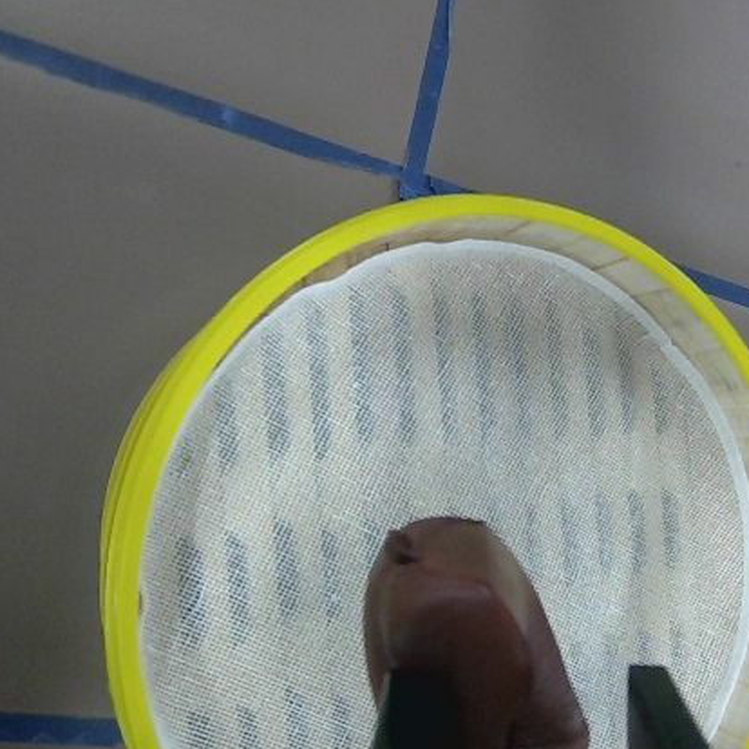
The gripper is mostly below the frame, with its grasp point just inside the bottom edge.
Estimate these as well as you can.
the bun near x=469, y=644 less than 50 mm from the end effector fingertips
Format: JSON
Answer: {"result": true}
